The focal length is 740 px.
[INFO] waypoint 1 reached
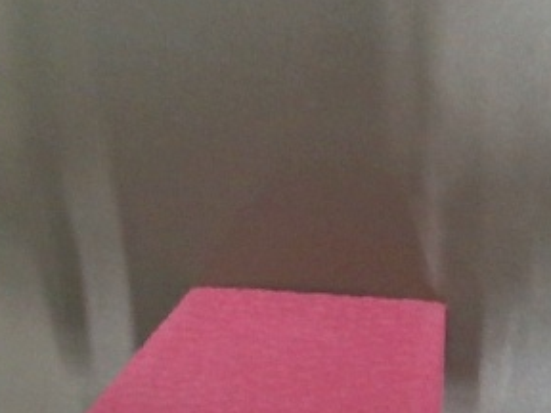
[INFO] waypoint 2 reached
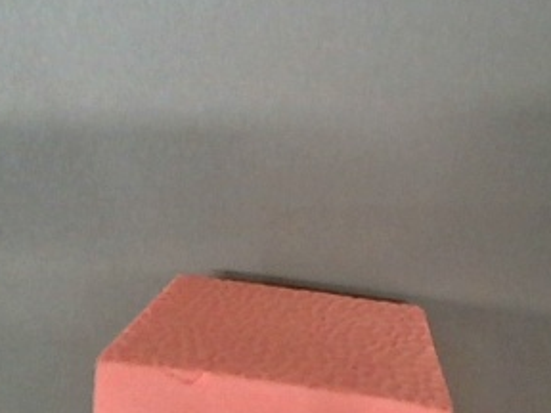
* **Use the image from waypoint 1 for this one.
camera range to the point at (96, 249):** 18.3 cm
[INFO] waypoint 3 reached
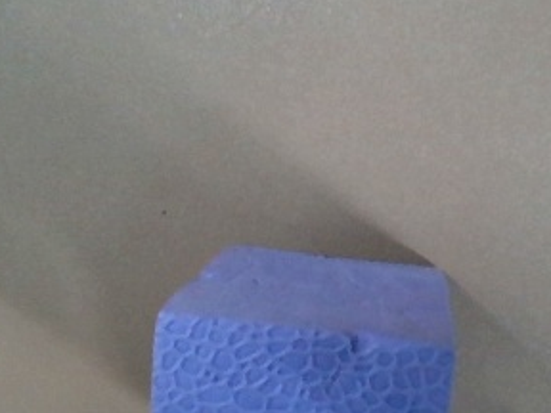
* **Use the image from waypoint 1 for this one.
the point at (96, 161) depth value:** 17.6 cm
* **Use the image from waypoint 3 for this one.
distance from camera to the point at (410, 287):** 17.7 cm
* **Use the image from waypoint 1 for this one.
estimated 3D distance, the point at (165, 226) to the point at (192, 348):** 3.8 cm
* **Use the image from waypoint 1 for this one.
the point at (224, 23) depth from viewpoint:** 15.9 cm
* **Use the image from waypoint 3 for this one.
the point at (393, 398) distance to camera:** 14.2 cm
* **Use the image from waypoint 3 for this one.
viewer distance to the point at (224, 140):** 20.2 cm
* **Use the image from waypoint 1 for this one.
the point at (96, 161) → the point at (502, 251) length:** 9.4 cm
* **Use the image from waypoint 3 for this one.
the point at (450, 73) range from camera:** 18.7 cm
